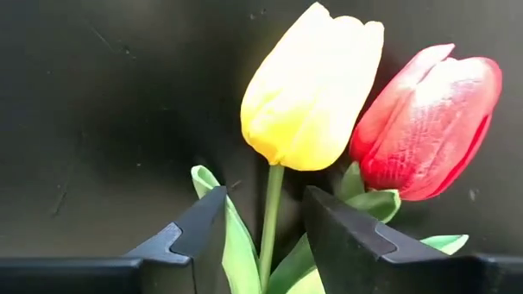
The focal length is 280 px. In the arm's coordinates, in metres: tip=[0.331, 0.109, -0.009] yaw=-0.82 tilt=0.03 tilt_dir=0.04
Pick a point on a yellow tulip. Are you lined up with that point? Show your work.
Yellow tulip: pixel (311, 95)
Spot straight below the gripper: (272, 200)
Offset right in the picture ~ 0.006 m
Offset up in the picture ~ 0.043 m
Picture right, in the arm's axes = (cos(yaw), sin(yaw)) = (cos(-0.82), sin(-0.82)) = (0.682, -0.731)
Picture up, in the arm's axes = (-sin(yaw), cos(yaw)) = (0.731, 0.682)
Move = offset right * picture right + offset up * picture up = 0.006 * (0.682, -0.731) + 0.043 * (0.731, 0.682) = (0.036, 0.025) m
New position = tip + move = (0.331, 0.109) + (0.036, 0.025) = (0.367, 0.134) m
Distance to move = sqrt(0.036**2 + 0.025**2) = 0.044 m
Lined up (within 0.02 m)? 0.044 >= 0.02, so no
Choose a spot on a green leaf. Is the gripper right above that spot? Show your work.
Green leaf: pixel (233, 246)
Spot straight below the gripper: (272, 200)
Offset right in the picture ~ -0.014 m
Offset up in the picture ~ -0.014 m
Picture right, in the arm's axes = (cos(yaw), sin(yaw)) = (cos(-0.82), sin(-0.82)) = (0.682, -0.731)
Picture up, in the arm's axes = (-sin(yaw), cos(yaw)) = (0.731, 0.682)
Move = offset right * picture right + offset up * picture up = -0.014 * (0.682, -0.731) + (-0.014) * (0.731, 0.682) = (-0.020, 0.001) m
New position = tip + move = (0.331, 0.109) + (-0.020, 0.001) = (0.311, 0.110) m
Distance to move = sqrt((-0.020)**2 + 0.001**2) = 0.02002 m
Lined up (within 0.02 m)? 0.02002 >= 0.02, so no
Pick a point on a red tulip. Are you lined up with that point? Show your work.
Red tulip: pixel (424, 125)
Spot straight below the gripper: (272, 200)
Offset right in the picture ~ 0.037 m
Offset up in the picture ~ 0.035 m
Picture right, in the arm's axes = (cos(yaw), sin(yaw)) = (cos(-0.82), sin(-0.82)) = (0.682, -0.731)
Picture up, in the arm's axes = (-sin(yaw), cos(yaw)) = (0.731, 0.682)
Move = offset right * picture right + offset up * picture up = 0.037 * (0.682, -0.731) + 0.035 * (0.731, 0.682) = (0.051, -0.003) m
New position = tip + move = (0.331, 0.109) + (0.051, -0.003) = (0.382, 0.106) m
Distance to move = sqrt(0.051**2 + (-0.003)**2) = 0.051 m
Lined up (within 0.02 m)? 0.051 >= 0.02, so no
